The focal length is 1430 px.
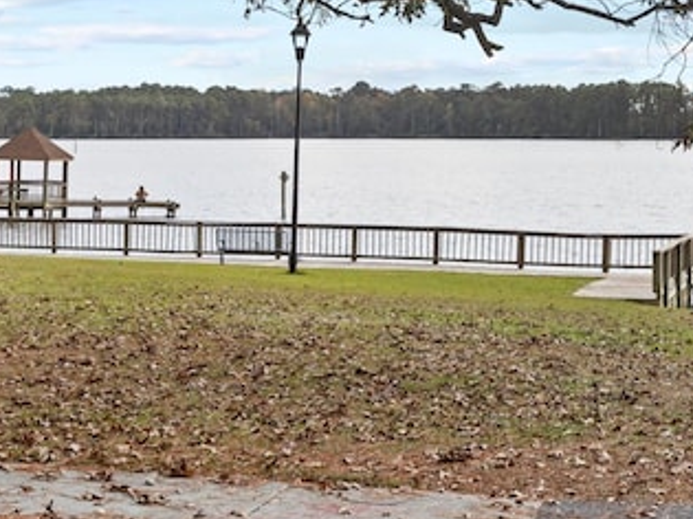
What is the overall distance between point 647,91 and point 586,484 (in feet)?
18.1

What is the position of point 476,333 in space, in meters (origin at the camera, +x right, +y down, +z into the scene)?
(1.48, 0.84, 16.34)

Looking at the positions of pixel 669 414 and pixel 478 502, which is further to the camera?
pixel 669 414

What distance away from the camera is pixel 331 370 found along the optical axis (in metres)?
13.0

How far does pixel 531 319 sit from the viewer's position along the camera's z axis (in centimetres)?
1839

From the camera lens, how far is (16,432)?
1017cm

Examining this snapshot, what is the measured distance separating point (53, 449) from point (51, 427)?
2.57 feet

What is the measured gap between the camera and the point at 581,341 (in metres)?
15.9

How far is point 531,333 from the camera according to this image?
54.4ft

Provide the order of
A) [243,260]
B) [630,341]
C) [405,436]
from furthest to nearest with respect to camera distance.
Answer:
[243,260]
[630,341]
[405,436]

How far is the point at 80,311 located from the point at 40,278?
6139mm

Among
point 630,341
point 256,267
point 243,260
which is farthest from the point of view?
point 243,260

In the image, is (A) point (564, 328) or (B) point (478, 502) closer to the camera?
(B) point (478, 502)

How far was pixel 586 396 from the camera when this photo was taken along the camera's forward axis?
1189 centimetres

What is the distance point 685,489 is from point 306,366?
17.2 ft

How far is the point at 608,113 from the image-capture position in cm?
6265

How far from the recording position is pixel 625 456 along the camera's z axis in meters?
9.55

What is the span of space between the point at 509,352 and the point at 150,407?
4627 mm

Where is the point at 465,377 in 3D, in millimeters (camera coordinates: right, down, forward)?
(1055, 1042, 12759)

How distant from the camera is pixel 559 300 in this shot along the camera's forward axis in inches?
907

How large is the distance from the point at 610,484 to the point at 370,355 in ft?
18.2

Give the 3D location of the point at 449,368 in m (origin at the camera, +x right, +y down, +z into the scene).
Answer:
(0.95, 1.00, 13.26)
